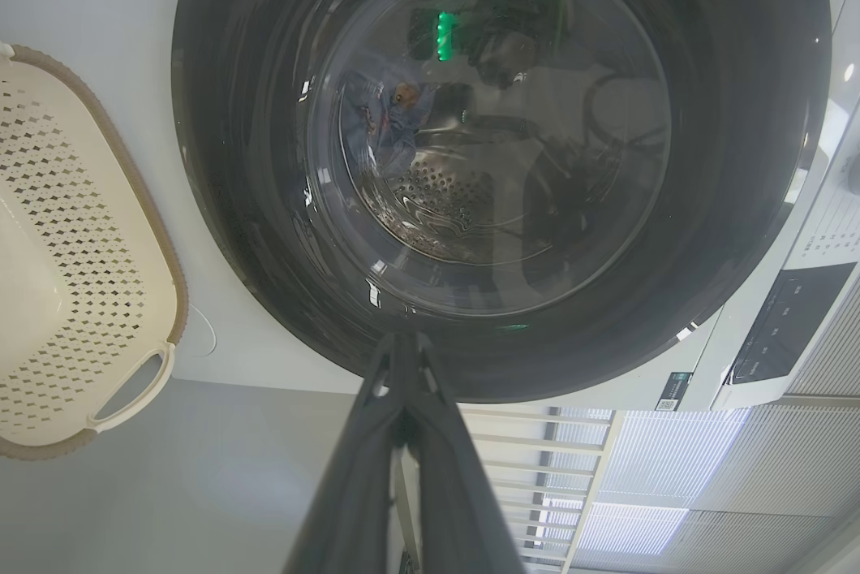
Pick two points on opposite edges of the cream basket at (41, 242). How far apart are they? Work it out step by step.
Actual size ~ 30.5 cm
Edges: (41, 53), (41, 458)
Size in the image = 458 - 53 = 405 px
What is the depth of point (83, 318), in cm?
42.3
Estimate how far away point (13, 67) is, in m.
0.28
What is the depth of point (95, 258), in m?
0.41
